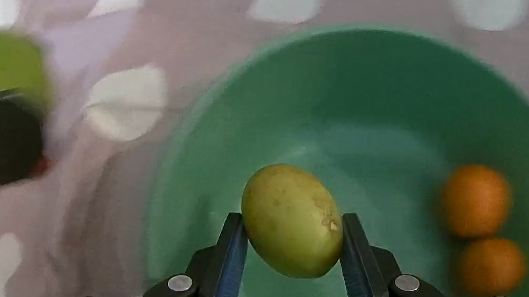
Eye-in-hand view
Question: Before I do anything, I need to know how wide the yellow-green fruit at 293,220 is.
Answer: around 33mm

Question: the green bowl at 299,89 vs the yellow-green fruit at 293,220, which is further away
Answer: the green bowl

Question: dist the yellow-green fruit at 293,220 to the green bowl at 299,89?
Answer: around 84mm

